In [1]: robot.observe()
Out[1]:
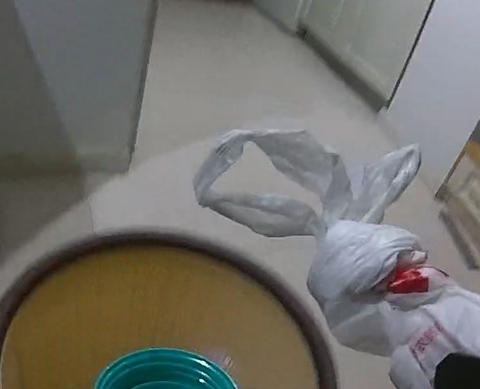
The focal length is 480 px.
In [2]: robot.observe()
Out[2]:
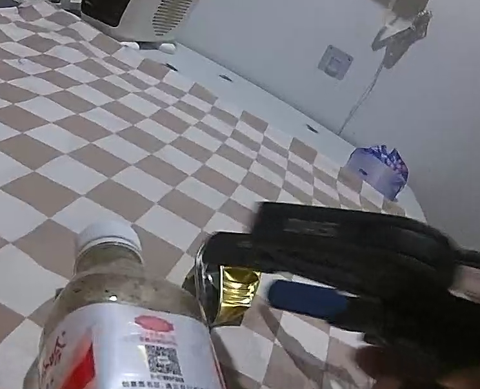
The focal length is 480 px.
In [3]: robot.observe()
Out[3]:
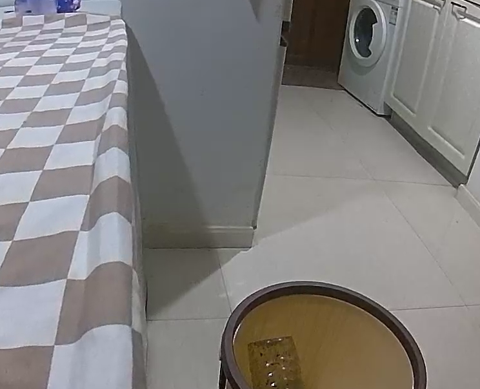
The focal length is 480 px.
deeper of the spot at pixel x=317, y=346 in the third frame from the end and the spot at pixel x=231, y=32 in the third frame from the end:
The spot at pixel x=231, y=32 in the third frame from the end
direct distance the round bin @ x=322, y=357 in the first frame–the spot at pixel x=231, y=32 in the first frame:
7.3ft
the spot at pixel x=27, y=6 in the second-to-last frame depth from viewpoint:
1.9ft
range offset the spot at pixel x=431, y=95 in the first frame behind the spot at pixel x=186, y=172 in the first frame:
1.0ft
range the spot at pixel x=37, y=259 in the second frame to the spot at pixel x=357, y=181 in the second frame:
1.7ft
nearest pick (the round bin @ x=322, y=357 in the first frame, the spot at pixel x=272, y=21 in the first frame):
The round bin @ x=322, y=357 in the first frame
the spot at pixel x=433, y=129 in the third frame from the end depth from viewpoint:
5.4ft
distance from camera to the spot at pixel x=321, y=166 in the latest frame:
6.9ft
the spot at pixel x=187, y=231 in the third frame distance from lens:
4.8ft
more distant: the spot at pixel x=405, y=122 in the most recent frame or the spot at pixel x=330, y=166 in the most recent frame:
The spot at pixel x=405, y=122 in the most recent frame
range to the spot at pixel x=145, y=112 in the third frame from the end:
5.0ft
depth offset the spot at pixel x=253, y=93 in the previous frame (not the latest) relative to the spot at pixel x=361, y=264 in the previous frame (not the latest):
2.3ft
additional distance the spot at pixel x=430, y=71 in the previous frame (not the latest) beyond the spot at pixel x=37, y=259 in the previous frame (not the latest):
2.2ft
